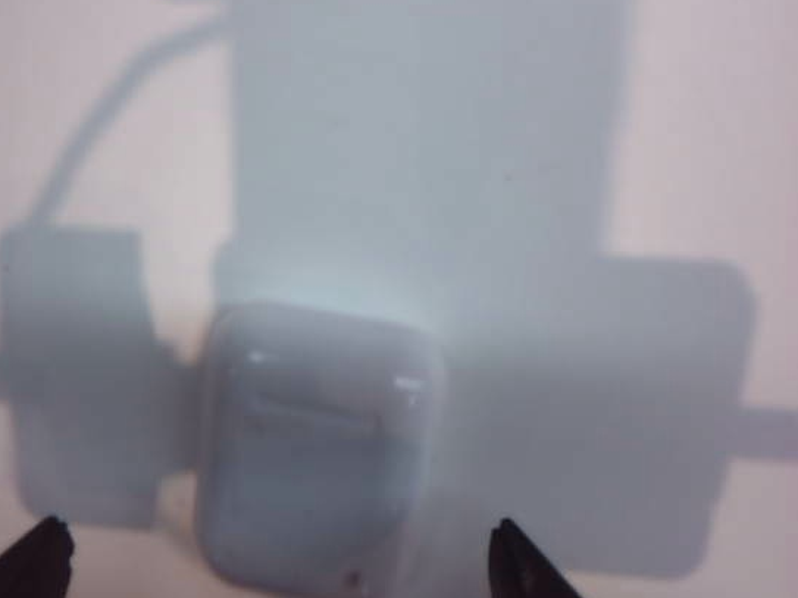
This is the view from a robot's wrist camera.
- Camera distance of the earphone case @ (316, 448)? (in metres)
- 0.123 m
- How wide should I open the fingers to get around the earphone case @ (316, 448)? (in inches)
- 1.7 in
